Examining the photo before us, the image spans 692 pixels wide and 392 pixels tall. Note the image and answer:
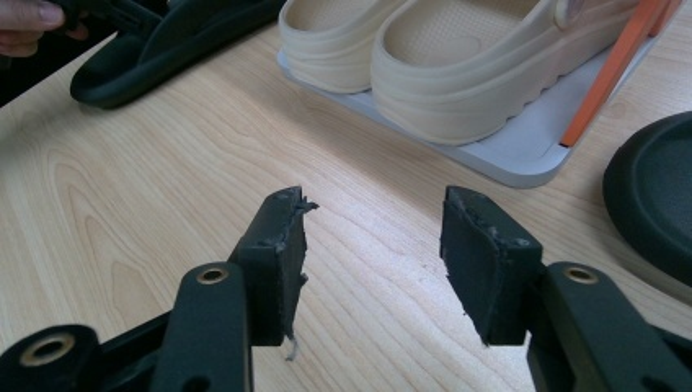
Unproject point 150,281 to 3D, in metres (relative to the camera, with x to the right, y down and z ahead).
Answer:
(-0.124, 0.055, 0.226)

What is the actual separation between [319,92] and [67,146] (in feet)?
0.809

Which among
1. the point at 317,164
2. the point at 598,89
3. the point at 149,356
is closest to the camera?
the point at 149,356

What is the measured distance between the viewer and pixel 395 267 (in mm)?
193

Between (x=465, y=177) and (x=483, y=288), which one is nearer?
(x=483, y=288)

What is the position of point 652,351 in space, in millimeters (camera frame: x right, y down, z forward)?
(44, 22, 51)

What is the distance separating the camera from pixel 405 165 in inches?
8.97

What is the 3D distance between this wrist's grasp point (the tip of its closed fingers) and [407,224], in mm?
97

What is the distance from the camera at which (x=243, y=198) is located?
0.803 feet

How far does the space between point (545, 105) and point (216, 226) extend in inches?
8.77

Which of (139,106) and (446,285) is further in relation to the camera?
(139,106)

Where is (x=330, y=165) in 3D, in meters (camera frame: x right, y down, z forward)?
(-0.010, -0.020, 0.242)

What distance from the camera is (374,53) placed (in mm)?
200

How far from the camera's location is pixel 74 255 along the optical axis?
253mm

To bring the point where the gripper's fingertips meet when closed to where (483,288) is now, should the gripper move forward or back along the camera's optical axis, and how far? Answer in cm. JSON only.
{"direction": "back", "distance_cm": 3.4}

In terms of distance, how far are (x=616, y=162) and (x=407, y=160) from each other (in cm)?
11.0

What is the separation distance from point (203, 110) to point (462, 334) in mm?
269

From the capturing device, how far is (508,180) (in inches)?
7.86

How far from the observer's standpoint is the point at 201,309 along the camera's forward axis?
60 mm

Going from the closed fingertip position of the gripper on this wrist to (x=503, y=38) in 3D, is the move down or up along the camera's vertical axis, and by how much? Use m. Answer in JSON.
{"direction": "up", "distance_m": 0.085}

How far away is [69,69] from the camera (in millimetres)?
416

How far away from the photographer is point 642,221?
0.156 metres

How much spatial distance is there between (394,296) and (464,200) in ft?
0.347

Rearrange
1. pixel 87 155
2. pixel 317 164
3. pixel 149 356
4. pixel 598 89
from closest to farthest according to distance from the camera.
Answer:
pixel 149 356 < pixel 598 89 < pixel 317 164 < pixel 87 155

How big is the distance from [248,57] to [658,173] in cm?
32.0

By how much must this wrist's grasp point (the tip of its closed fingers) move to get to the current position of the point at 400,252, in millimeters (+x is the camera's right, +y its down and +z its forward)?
(22, 25, 85)

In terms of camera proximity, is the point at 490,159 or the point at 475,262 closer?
the point at 475,262
